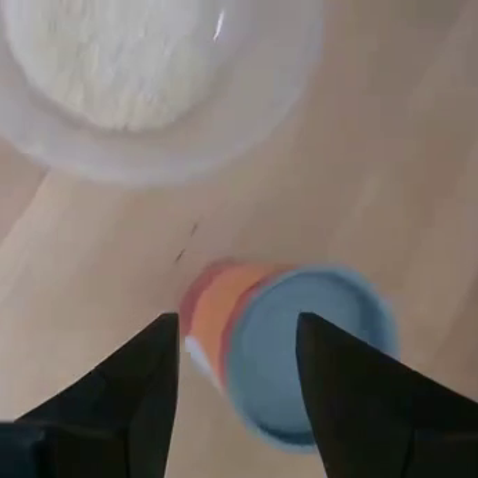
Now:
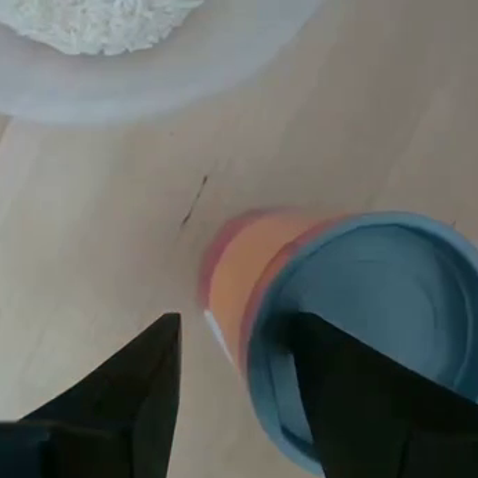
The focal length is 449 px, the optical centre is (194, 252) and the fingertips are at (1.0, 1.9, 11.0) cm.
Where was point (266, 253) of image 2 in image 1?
[237, 290]
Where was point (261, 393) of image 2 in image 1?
[239, 397]
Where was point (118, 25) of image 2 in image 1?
[139, 110]
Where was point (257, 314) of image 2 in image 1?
[232, 336]
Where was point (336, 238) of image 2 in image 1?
[284, 281]
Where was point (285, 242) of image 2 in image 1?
[251, 282]
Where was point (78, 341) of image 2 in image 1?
[79, 359]
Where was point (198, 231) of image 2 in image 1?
[187, 269]
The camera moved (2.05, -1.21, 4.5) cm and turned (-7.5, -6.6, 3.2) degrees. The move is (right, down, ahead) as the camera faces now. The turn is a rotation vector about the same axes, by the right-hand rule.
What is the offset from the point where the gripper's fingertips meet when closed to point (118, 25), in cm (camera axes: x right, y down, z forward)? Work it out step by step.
In image 1: (139, 110)
Lens distortion: small
With the camera's turn undone = (139, 110) rotated by (7.5, 6.6, -3.2) degrees = (180, 46)
Shift in x = 180 - 118 = 62 px
Pixels from centre = 180 - 194 = -14 px
Depth = (focal length · move right - pixels from centre · move ahead) / shift = (449 · 2.05 - (-14) · 4.5) / 62 = (920.45 - (-63)) / 62 = 983.45 / 62 = 15.9 cm
Right of the camera = (x - centre x) · depth / focal length = (118 - 194) · 15.9 / 449 = -2.7 cm
Down from the camera = (y - centre y) · depth / focal length = (25 - 252) · 15.9 / 449 = -8.0 cm
Offset = (right, down, depth) - fingertips = (-2.7, -8.0, 15.9) - (1.0, 1.9, 11.0) = (-3.7, -9.9, 4.9) cm
If I closed now, would that point be between the fingertips? no
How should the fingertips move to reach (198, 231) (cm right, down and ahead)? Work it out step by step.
In image 1: (187, 269)
Lens distortion: small
With the camera's turn undone = (187, 269) rotated by (7.5, 6.6, -3.2) degrees = (238, 209)
Shift in x = 238 - 198 = 40 px
Pixels from centre = 238 - 194 = 44 px
Depth = (focal length · move right - pixels from centre · move ahead) / shift = (449 · 2.05 - 44 · 4.5) / 40 = (920.45 - 198) / 40 = 722.45 / 40 = 18.1 cm
Right of the camera = (x - centre x) · depth / focal length = (198 - 194) · 18.1 / 449 = 0.2 cm
Down from the camera = (y - centre y) · depth / focal length = (231 - 252) · 18.1 / 449 = -0.8 cm
Offset = (right, down, depth) - fingertips = (0.2, -0.8, 18.1) - (1.0, 1.9, 11.0) = (-0.8, -2.7, 7.1) cm
If I closed now, would that point be between the fingertips? no
